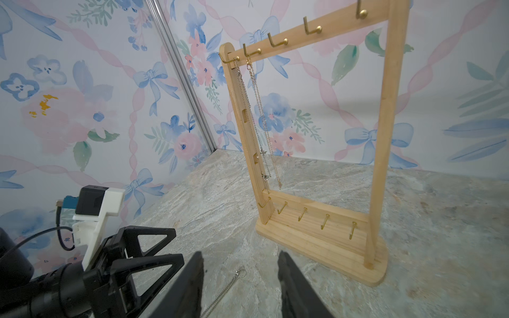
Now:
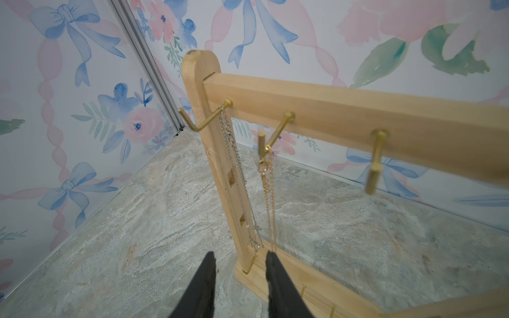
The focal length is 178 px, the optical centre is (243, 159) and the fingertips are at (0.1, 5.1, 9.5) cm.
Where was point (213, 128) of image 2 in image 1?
[233, 77]
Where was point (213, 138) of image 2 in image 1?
[233, 85]
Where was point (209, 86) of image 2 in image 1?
[231, 54]
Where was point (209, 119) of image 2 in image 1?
[231, 70]
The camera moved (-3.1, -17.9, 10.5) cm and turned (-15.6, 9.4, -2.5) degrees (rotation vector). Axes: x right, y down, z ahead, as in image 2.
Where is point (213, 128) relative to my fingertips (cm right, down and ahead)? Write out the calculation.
Match in image 1: (233, 77)
Lens distortion: small, but non-square pixels can throw off triangulation
Estimated depth ~ 13.5 cm
Right of the camera ~ -2.2 cm
Down from the camera ~ -2.2 cm
Offset = (right, down, depth) - fingertips = (-2.2, -2.2, 13.5) - (0.1, 5.1, 9.5) = (-2.3, -7.3, 4.0) cm
Would the fingertips close on that exact spot? no
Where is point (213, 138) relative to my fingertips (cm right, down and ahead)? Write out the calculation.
Match in image 1: (233, 85)
Lens distortion: small, but non-square pixels can throw off triangulation
Estimated depth ~ 14.0 cm
Right of the camera ~ -2.4 cm
Down from the camera ~ -1.5 cm
Offset = (right, down, depth) - fingertips = (-2.4, -1.5, 14.0) - (0.1, 5.1, 9.5) = (-2.5, -6.6, 4.5) cm
Would the fingertips close on that exact spot? no
